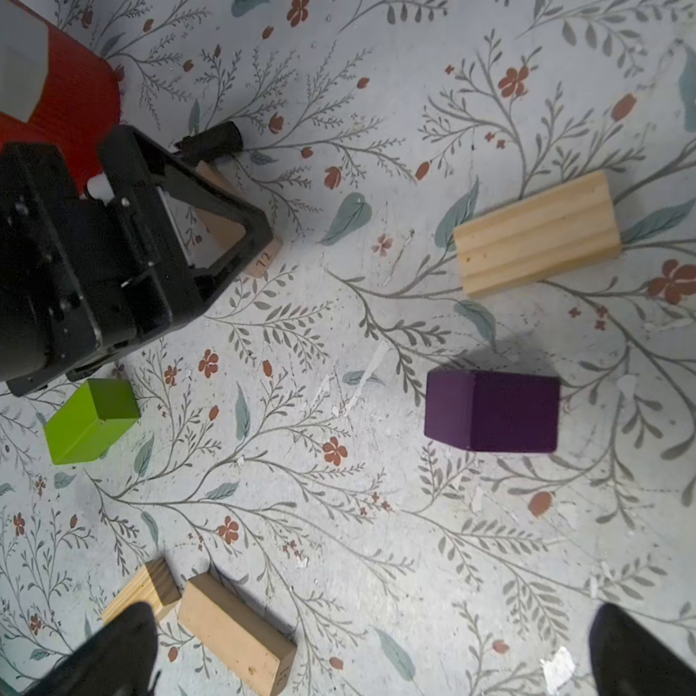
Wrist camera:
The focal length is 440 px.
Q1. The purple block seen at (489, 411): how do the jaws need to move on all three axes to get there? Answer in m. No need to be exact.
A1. 0.05 m right / 0.00 m up / 0.08 m forward

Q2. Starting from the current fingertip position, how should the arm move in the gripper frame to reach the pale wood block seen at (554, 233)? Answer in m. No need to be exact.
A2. 0.07 m right / 0.06 m up / 0.11 m forward

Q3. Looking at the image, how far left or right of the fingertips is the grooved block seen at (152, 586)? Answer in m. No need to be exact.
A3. 0.13 m left

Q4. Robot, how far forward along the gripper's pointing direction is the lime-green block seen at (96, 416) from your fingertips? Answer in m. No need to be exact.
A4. 0.18 m

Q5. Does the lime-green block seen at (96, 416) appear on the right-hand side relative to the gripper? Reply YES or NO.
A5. NO

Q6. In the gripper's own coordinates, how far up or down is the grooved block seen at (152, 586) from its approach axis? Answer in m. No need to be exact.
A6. 0.14 m down

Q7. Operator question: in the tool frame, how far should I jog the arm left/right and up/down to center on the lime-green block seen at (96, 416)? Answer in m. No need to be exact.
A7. 0.17 m left / 0.06 m down

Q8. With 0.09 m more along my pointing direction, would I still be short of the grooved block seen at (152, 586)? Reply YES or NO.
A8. YES

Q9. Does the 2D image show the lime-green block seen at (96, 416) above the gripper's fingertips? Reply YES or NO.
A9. YES

